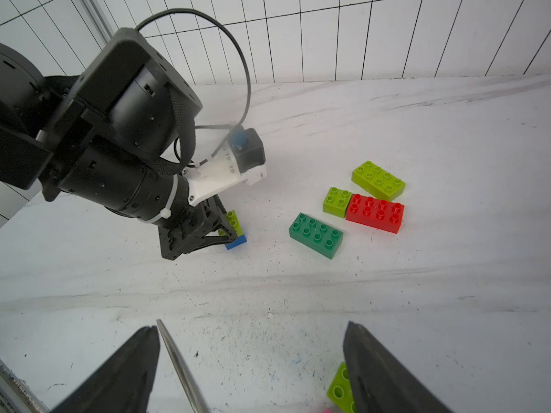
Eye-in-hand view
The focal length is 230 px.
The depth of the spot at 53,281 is 0.346 meters.
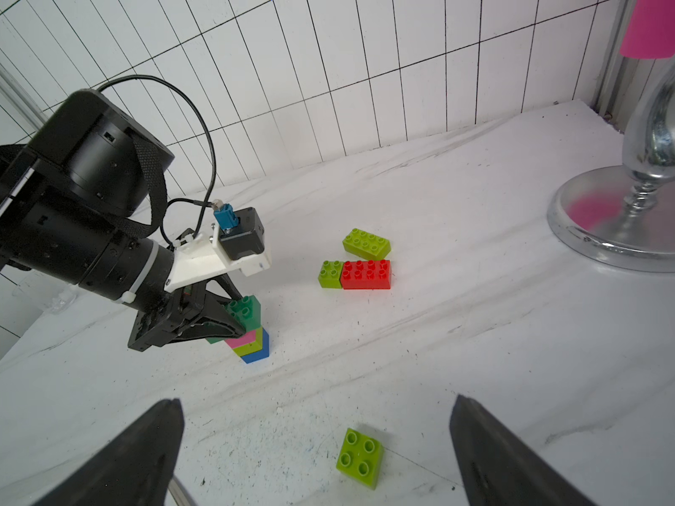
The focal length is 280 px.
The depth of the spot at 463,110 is 0.572 meters.
